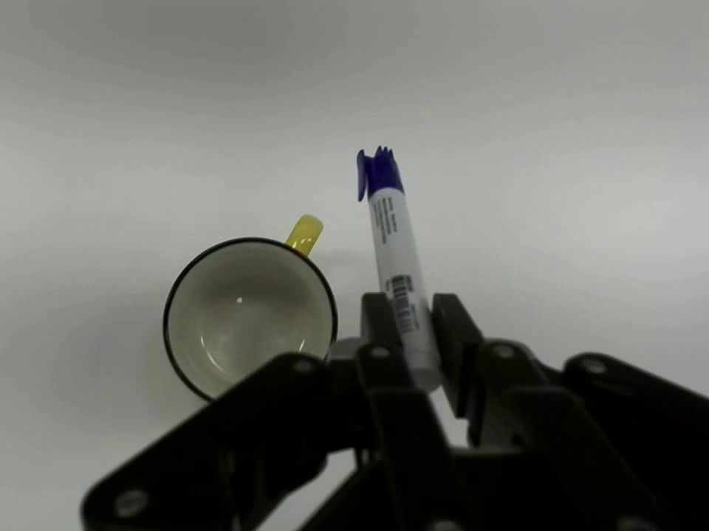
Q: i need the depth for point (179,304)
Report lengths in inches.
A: 11.6
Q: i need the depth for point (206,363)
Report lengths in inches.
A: 13.7
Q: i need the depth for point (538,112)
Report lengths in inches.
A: 17.7
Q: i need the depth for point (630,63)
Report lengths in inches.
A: 18.5
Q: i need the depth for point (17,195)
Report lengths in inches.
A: 14.5
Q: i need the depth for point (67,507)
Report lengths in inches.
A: 13.4
